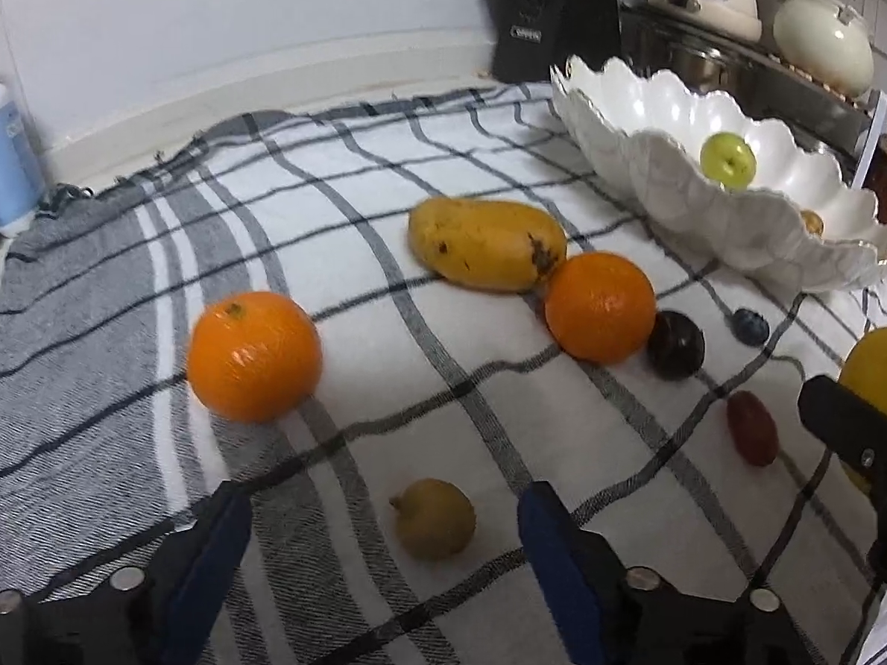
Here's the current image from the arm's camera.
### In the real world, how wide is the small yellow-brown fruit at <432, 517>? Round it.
2 cm.

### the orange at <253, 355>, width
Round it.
5 cm.

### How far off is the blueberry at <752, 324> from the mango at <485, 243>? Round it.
14 cm.

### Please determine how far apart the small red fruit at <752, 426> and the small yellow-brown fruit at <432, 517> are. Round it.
13 cm.

